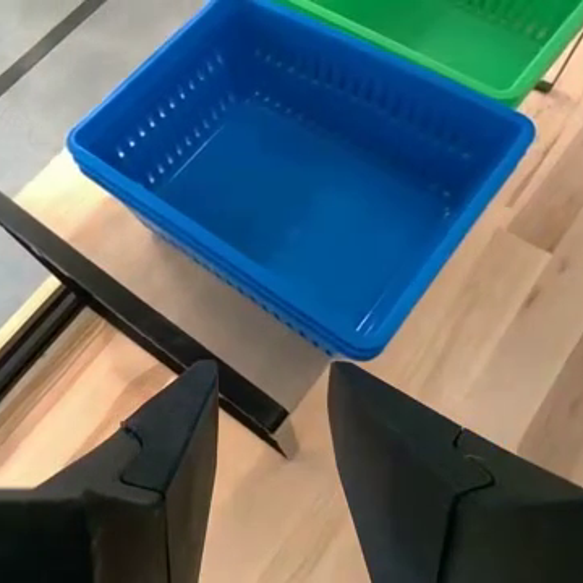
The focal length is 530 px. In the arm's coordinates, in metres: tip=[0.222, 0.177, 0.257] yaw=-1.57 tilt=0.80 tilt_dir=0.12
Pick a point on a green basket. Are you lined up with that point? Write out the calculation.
Green basket: at (488, 42)
Where the gripper would land, going straight down: (300, 498)
Error right in the picture ≈ 0.125 m
Error up in the picture ≈ 0.236 m
Picture right, in the arm's axes = (cos(yaw), sin(yaw)) = (cos(-1.57), sin(-1.57)) = (0.001, -1.000)
Picture up, in the arm's axes = (-sin(yaw), cos(yaw)) = (1.000, 0.001)
Move = error right × picture right + error up × picture up = 0.125 × (0.001, -1.000) + 0.236 × (1.000, 0.001) = (0.236, -0.125) m
Target = tip + move = (0.222, 0.177) + (0.236, -0.125) = (0.458, 0.052) m
Distance to move = √(0.236² + (-0.125)²) = 0.267 m
Lined up (within 0.02 m)? 0.267 ≥ 0.02, so no
